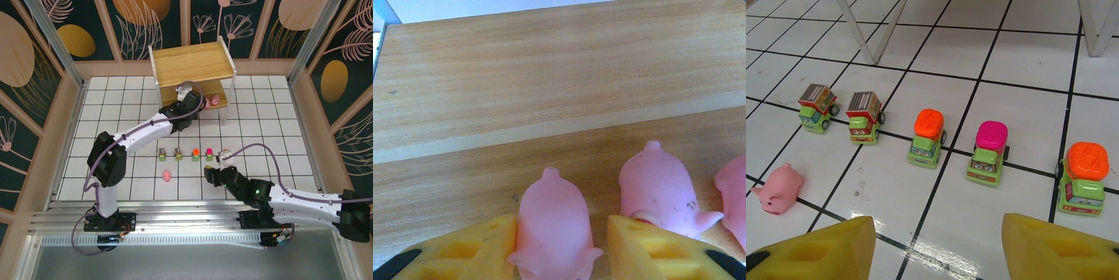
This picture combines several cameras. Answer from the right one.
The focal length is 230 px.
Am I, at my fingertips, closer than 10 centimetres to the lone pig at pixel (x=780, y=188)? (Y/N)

N

